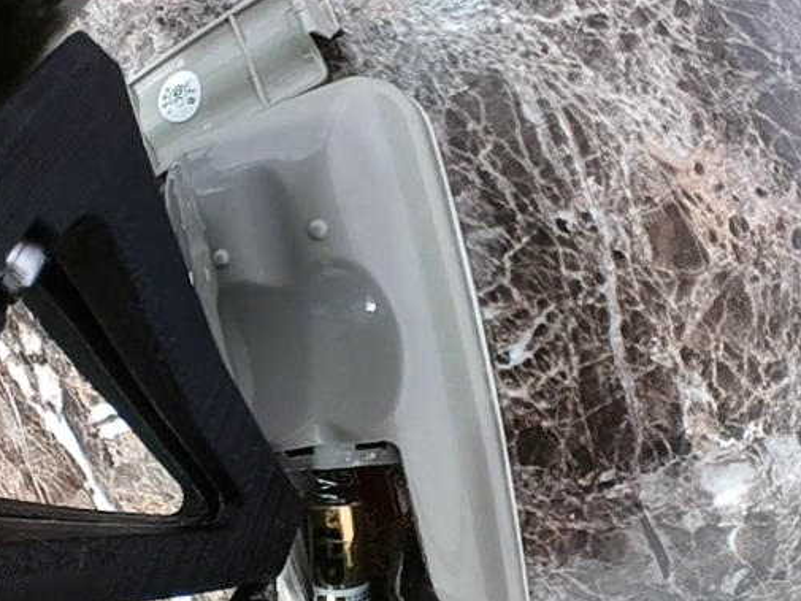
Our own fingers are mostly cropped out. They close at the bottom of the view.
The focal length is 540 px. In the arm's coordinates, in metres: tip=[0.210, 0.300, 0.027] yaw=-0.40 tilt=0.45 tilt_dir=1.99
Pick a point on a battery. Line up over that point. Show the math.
Battery: at (337, 525)
Spot straight below the gripper: (332, 576)
Error right in the picture: about 0.003 m
Error up in the picture: about 0.016 m
Picture right, in the arm's axes = (cos(yaw), sin(yaw)) = (cos(-0.40), sin(-0.40)) = (0.921, -0.389)
Picture up, in the arm's axes = (-sin(yaw), cos(yaw)) = (0.389, 0.921)
Move = error right * picture right + error up * picture up = 0.003 * (0.921, -0.389) + 0.016 * (0.389, 0.921) = (0.009, 0.014) m
New position = tip + move = (0.210, 0.300) + (0.009, 0.014) = (0.219, 0.314) m
Distance to move = sqrt(0.009^2 + 0.014^2) = 0.017 m
Lined up before moving (within 0.02 m)? 0.017 < 0.02, so yes
